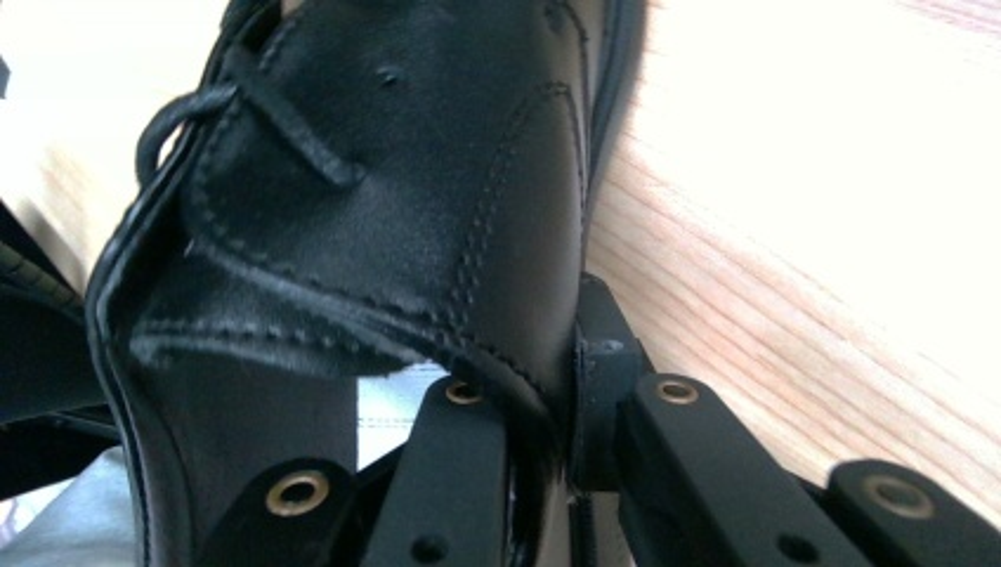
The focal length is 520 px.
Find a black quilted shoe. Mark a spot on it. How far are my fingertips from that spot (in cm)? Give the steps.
Where the fingertips would meet: at (539, 313), depth ≈ 11.2 cm
Black quilted shoe: at (345, 244), depth ≈ 7.0 cm
Forward = object depth - fingertip depth = 7.0 - 11.2 = -4.2 cm
Right of the fingertips ≈ -3.0 cm
Down from the fingertips ≈ -1.2 cm
Distance = √(forward² + right² + down²) = √((-4.2)² + (-3.0)² + (-1.2)²) = 5.3 cm
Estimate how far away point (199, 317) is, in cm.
6.8
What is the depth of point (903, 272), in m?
0.117
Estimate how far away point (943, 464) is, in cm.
11.5
